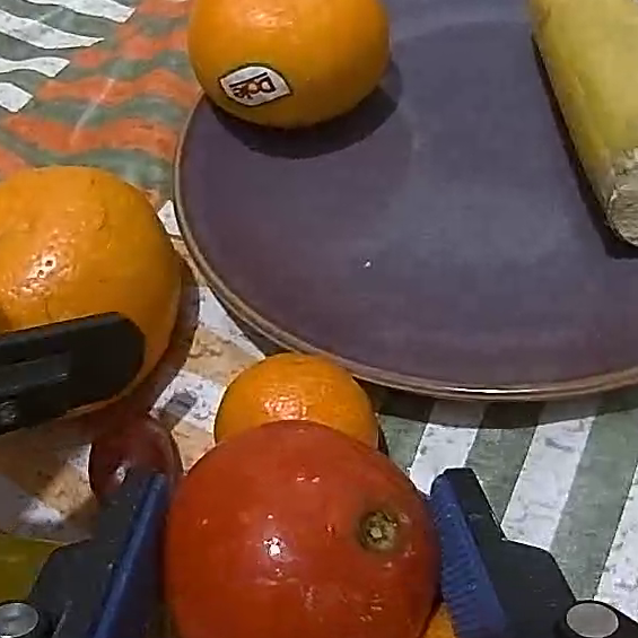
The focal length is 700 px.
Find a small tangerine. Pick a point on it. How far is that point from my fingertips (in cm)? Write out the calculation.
Where the fingertips would meet: at (300, 512), depth ≈ 12.9 cm
Small tangerine: at (299, 396), depth ≈ 13.5 cm
Forward = object depth - fingertip depth = 13.5 - 12.9 = 0.6 cm
Right of the fingertips ≈ 0.0 cm
Down from the fingertips ≈ -2.2 cm
Total distance = √(forward² + right² + down²) = √(0.6² + 0.0² + (-2.2)²) = 2.3 cm
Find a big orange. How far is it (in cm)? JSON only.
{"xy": [57, 261], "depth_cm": 15.1}
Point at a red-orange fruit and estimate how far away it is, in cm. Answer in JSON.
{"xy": [299, 577], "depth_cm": 9.3}
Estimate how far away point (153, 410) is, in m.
0.17
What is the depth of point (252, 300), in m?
0.17
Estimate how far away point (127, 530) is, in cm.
9.6
